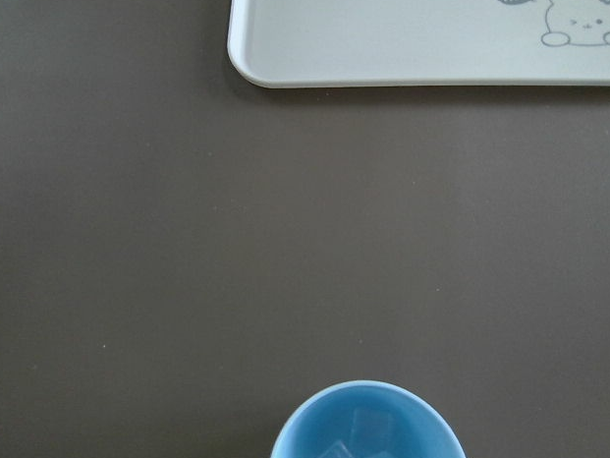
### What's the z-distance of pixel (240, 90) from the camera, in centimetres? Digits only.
31.9

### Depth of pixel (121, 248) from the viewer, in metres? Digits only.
0.292

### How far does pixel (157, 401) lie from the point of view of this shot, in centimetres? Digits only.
26.3

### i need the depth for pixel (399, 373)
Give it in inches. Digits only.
10.2

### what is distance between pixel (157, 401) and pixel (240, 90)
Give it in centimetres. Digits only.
20.9

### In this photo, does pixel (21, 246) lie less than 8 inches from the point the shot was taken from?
no

